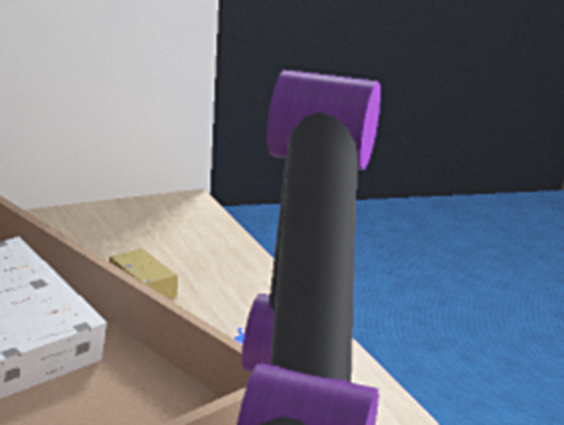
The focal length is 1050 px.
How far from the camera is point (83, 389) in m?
1.166

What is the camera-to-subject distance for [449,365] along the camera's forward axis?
9.305 ft

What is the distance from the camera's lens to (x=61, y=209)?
162.9 cm

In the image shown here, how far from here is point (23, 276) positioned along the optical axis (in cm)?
123.8

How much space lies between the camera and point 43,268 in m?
1.260

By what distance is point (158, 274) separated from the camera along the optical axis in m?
1.376

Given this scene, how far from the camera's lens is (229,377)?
1154 millimetres

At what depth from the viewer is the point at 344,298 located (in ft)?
2.382

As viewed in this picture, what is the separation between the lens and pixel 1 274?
1.233m
